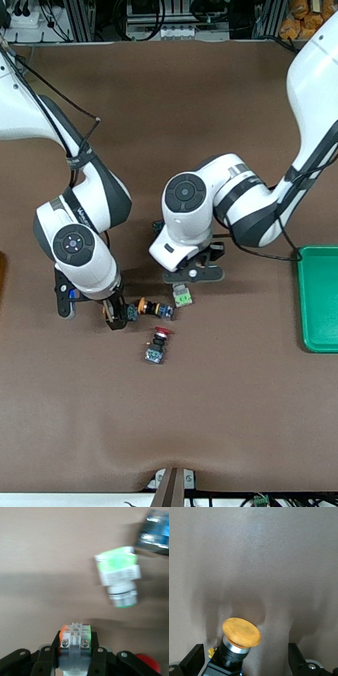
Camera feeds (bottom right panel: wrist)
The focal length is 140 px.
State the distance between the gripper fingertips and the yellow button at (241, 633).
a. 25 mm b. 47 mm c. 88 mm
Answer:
b
